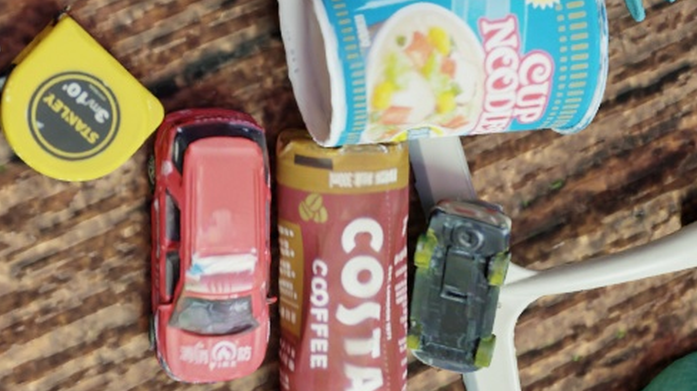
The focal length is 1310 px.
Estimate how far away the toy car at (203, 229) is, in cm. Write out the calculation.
Endpoints: (211, 108), (209, 382)
Real size ≈ 11.7 cm
Size in pixels = √((211 - 209)² + (382 - 108)²) = 274 px
Depth = focal length · real size / size in pixels = 1310 · 11.7 / 274 = 55.9 cm
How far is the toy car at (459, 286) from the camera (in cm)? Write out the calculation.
Endpoints: (473, 199), (441, 369)
Real size ≈ 7.9 cm
Size in pixels = √((473 - 441)² + (369 - 199)²) = 173 px
Depth = focal length · real size / size in pixels = 1310 · 7.9 / 173 = 59.8 cm
